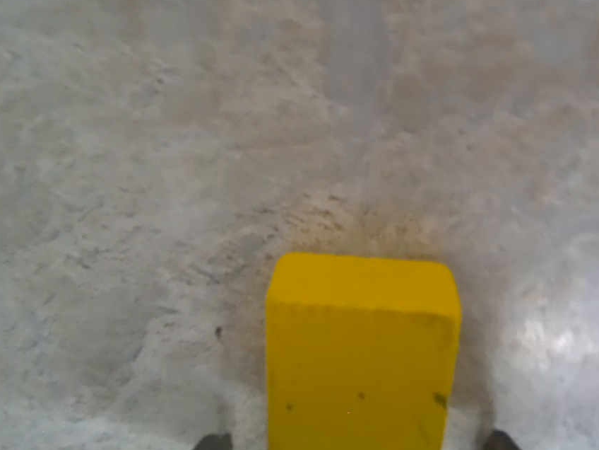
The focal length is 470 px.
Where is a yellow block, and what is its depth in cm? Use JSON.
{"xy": [364, 320], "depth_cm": 6.8}
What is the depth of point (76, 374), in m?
0.091
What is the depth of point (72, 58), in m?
0.072
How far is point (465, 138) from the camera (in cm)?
7.3
